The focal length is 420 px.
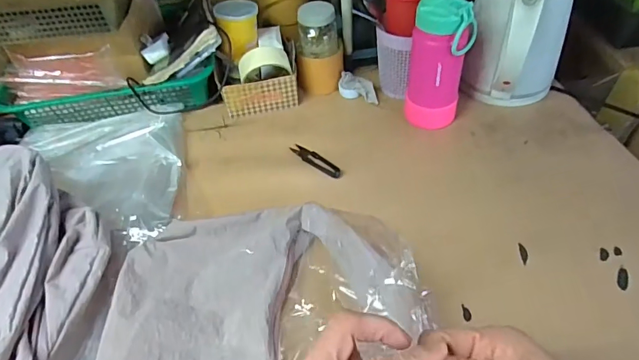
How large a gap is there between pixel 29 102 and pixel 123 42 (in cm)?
17.1

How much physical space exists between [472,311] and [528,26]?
35.5cm

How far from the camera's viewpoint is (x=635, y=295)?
460mm

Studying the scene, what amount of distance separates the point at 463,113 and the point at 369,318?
49.2 centimetres

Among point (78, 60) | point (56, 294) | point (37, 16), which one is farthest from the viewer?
point (78, 60)

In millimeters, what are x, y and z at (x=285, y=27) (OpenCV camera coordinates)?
(-64, -284, 774)

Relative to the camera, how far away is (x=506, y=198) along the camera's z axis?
55.0cm

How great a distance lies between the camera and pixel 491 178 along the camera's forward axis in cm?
57.1

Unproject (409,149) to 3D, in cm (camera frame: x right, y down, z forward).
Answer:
(13.2, -4.6, 62.3)

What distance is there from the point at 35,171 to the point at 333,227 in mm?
384

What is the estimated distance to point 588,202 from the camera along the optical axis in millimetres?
539

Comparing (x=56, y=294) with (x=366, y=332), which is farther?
(x=56, y=294)

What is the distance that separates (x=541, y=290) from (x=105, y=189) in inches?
22.53

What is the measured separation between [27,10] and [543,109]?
2.498 feet

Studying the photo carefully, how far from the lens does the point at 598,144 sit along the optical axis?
59.6 cm

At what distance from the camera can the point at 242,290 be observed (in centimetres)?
46.9

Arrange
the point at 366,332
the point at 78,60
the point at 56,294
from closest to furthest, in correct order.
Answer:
1. the point at 366,332
2. the point at 56,294
3. the point at 78,60

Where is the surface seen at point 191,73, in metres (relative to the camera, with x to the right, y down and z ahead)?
(-0.207, -0.173, 0.671)

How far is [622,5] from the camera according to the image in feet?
2.51

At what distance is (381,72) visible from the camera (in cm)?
70.2

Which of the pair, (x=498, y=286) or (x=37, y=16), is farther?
(x=37, y=16)

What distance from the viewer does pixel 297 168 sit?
0.61 meters
